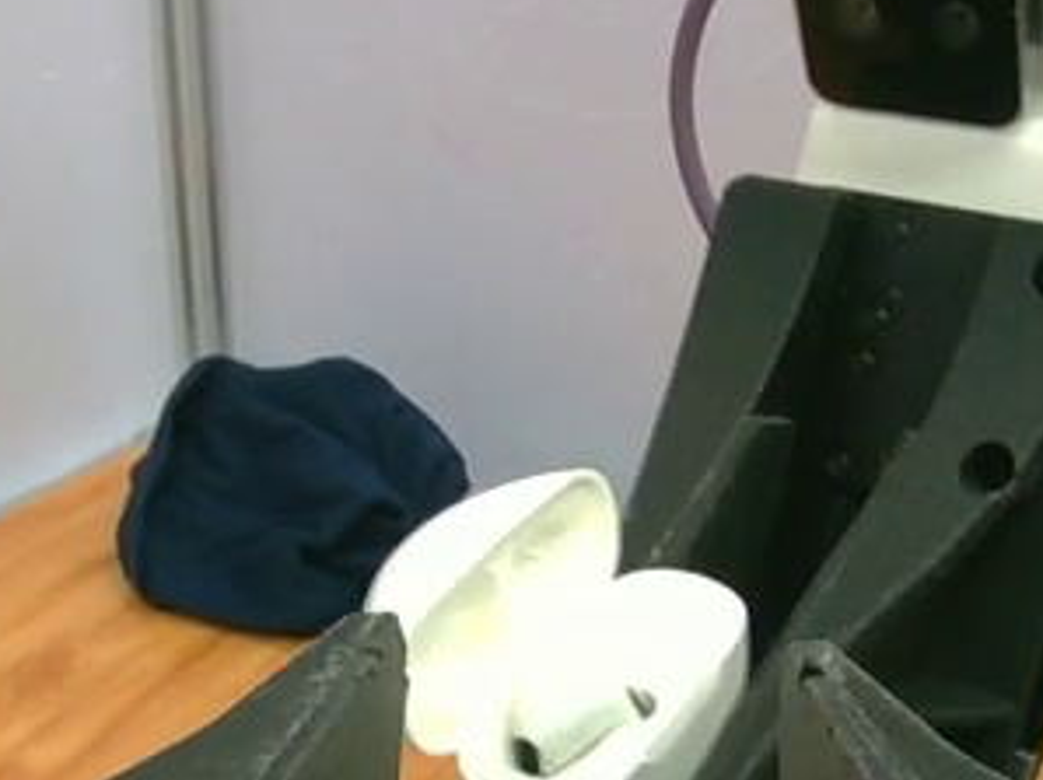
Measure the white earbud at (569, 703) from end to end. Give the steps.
True span ≈ 1.4 cm
Opposite edges: (512, 740), (616, 675)
Span in the image = √((616 − 512)² + (740 − 675)²) = 123 px
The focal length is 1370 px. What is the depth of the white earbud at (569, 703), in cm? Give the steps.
Distance from the camera = focal length × true span / span in the image = 1370 × 1.4 / 123 = 15.6 cm
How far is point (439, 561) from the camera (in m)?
0.161
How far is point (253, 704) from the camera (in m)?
0.116
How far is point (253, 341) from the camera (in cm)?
97.1
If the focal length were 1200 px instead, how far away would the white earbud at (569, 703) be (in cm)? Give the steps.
Distance from the camera = focal length × true span / span in the image = 1200 × 1.4 / 123 = 13.7 cm
